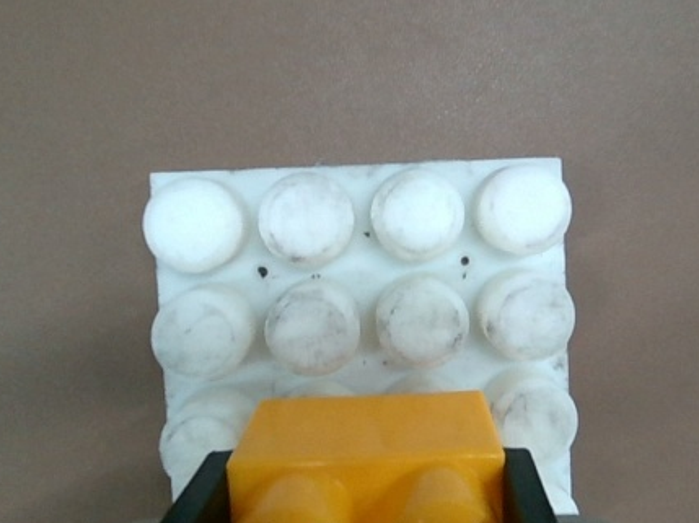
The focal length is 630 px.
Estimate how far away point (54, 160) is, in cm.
19.2
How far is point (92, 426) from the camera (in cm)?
19.7
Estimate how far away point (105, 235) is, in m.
0.195
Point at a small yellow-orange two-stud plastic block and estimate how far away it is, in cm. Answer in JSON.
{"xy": [378, 487], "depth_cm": 13.7}
